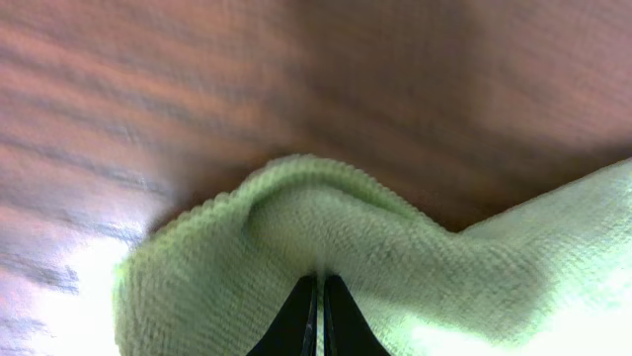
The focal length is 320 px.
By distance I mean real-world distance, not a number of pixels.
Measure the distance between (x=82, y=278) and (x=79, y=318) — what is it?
0.037 feet

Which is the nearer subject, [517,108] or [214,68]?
[214,68]

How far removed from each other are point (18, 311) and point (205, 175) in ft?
0.197

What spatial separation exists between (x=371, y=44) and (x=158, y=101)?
66 mm

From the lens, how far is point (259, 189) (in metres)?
0.092

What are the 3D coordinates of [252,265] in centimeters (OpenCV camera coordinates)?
(-2.0, 2.6, 9.7)

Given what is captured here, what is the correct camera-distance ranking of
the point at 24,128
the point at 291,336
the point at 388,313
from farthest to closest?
1. the point at 388,313
2. the point at 24,128
3. the point at 291,336

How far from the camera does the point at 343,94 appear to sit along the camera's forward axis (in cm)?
10.0

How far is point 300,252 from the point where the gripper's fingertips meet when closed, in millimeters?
13

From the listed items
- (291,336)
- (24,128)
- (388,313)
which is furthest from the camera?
(388,313)

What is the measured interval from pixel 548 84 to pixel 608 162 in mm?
42

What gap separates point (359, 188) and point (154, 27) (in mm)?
74

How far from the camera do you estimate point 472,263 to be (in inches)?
4.07

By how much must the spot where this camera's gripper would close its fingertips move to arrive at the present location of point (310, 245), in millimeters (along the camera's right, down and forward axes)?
(-1, -14, 0)

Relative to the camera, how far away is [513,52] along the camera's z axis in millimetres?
113

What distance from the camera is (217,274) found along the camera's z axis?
95mm

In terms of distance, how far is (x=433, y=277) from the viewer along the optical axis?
102mm

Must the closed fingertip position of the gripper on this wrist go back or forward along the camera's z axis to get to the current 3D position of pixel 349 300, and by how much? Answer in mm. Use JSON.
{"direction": "back", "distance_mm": 19}

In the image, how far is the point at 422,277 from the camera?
0.102 meters

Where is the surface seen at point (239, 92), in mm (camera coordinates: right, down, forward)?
(-23, -25, 94)

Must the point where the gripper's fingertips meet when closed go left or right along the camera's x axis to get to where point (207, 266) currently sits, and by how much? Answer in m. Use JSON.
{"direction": "left", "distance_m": 0.031}

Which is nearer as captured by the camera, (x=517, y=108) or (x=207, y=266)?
(x=207, y=266)

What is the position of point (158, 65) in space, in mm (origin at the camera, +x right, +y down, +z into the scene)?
(-45, -31, 89)

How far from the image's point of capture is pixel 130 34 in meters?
0.087

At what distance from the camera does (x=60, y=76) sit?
0.274 ft

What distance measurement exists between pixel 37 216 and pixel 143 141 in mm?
33
